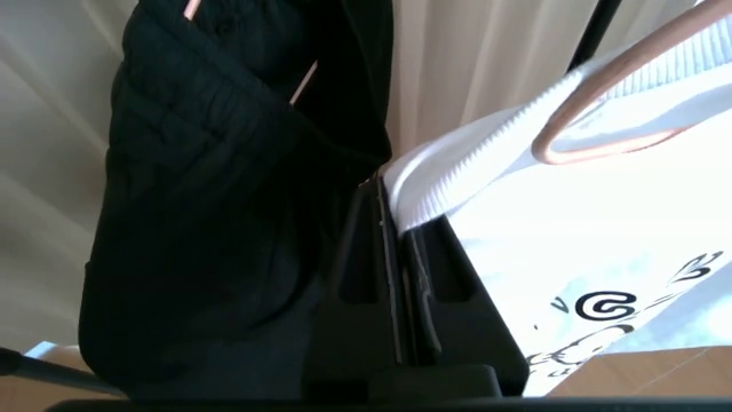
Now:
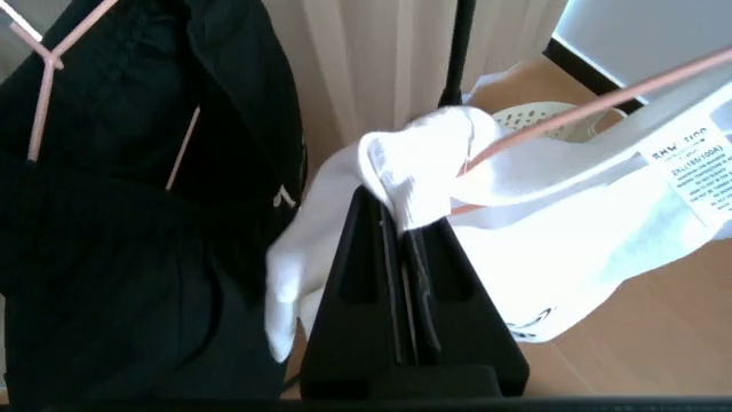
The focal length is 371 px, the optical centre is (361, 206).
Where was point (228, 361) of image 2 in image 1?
[301, 334]
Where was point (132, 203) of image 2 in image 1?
[263, 109]
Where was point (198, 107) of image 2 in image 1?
[315, 62]
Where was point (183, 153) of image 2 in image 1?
[293, 104]
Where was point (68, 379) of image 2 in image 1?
[144, 296]
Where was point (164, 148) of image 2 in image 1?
[278, 91]
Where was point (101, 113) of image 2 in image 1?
[239, 27]
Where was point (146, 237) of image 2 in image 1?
[264, 156]
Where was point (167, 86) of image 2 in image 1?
[296, 30]
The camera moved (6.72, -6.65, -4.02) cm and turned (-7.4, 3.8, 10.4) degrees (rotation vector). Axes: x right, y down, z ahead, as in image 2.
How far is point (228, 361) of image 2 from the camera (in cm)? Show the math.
Same point in image 1: (301, 334)
Lens distortion: small
Without the rotation = (301, 334) rotated by (7.4, -3.8, -10.4) degrees = (298, 294)
Disparity in x = 298 - 228 = 70 px
Pixels from centre = 298 - 361 = -63 px
Depth = (focal length * move right - pixels from centre * move ahead) / disparity = (371 * 6.72 - (-63) * (-4.02)) / 70 = (2493.12 - 253.26) / 70 = 2239.86 / 70 = 32.0 cm
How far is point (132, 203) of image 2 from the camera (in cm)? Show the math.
Same point in image 1: (263, 109)
Lens distortion: small
Without the rotation = (263, 109) rotated by (7.4, -3.8, -10.4) degrees = (210, 76)
Disparity in y = 76 - 203 = -127 px
Pixels from centre = 76 - 206 = -130 px
Depth = (focal length * move down - pixels from centre * move ahead) / disparity = (371 * (-6.65) - (-130) * (-4.02)) / (-127) = (-2467.15 - 522.6) / (-127) = -2989.75 / (-127) = 23.5 cm
